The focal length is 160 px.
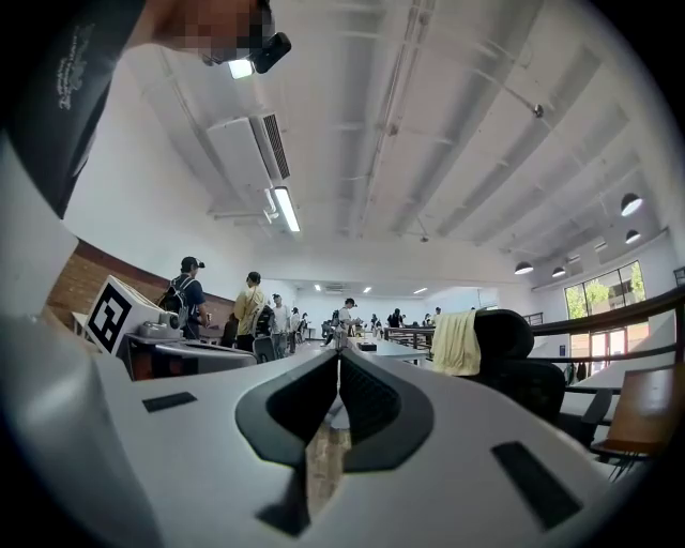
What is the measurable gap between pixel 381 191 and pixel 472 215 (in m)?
2.67

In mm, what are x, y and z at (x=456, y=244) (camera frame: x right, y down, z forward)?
(3648, -889, 4576)

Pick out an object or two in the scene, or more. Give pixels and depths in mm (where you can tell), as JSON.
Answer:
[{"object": "chair", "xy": [518, 365]}, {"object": "garment", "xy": [457, 343], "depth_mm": 355}]

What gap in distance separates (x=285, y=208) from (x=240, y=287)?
2.67 meters

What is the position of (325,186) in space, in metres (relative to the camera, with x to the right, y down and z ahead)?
(-0.343, -1.657, 2.915)

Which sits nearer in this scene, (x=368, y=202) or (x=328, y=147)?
(x=328, y=147)

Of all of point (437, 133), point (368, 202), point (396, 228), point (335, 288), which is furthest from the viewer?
point (335, 288)

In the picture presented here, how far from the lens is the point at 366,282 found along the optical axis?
4406mm

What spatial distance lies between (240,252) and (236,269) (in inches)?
18.74

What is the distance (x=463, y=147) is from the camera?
1807mm

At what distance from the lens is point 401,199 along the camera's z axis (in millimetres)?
3310

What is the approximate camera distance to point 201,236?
2.51m

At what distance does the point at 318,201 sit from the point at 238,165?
186.0 cm

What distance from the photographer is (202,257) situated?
2.59 metres

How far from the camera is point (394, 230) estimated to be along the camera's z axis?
4358 mm

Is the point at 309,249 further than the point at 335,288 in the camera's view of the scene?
No

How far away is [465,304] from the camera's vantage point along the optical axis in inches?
202.21

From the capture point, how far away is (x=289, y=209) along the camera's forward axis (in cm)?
267.8
